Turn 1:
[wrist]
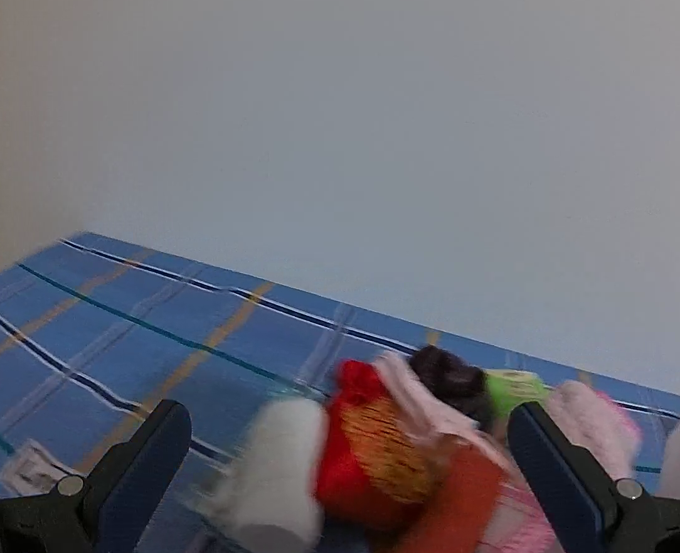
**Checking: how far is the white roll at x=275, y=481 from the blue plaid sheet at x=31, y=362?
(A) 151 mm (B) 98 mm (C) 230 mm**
C

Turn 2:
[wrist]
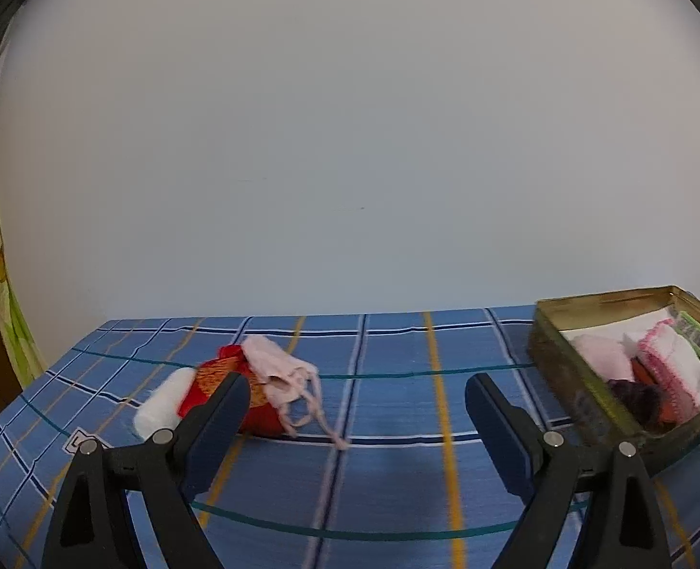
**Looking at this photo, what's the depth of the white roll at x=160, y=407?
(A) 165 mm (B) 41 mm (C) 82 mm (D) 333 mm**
A

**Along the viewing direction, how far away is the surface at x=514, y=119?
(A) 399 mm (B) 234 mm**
B

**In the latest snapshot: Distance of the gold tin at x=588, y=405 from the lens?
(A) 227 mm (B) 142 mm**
B

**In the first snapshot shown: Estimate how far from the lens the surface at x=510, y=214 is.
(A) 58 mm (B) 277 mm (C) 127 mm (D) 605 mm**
B

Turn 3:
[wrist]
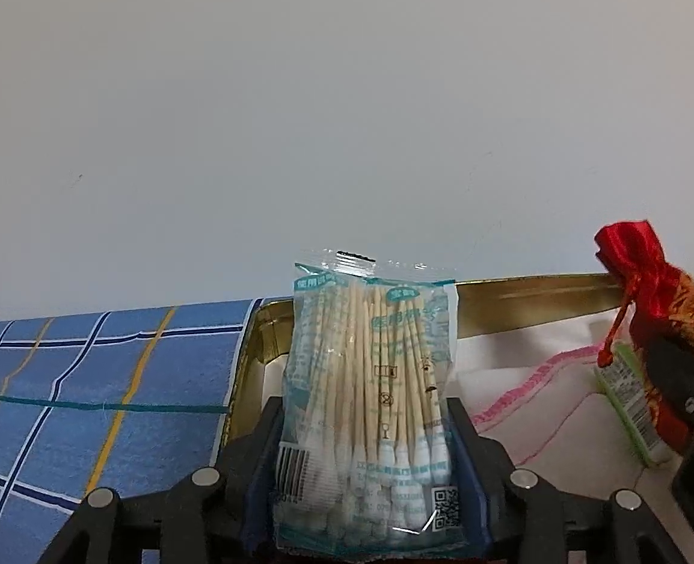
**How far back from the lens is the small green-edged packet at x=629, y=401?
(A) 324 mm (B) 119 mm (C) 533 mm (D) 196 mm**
B

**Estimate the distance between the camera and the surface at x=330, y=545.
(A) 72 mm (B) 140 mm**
A

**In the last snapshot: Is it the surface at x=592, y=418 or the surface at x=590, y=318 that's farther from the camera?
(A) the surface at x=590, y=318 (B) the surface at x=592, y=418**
A

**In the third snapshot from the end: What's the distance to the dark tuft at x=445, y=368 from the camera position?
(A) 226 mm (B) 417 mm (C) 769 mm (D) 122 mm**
A

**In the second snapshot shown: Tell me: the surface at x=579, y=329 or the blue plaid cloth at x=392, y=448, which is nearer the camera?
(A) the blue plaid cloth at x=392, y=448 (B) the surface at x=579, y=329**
A

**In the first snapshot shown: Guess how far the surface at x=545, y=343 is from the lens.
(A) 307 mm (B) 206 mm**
A

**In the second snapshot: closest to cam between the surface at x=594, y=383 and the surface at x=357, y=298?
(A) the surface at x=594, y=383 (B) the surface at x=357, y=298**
A

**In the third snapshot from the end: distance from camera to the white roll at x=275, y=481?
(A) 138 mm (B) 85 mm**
A

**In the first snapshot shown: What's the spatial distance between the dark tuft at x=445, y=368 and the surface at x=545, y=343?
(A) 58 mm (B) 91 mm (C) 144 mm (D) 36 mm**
C

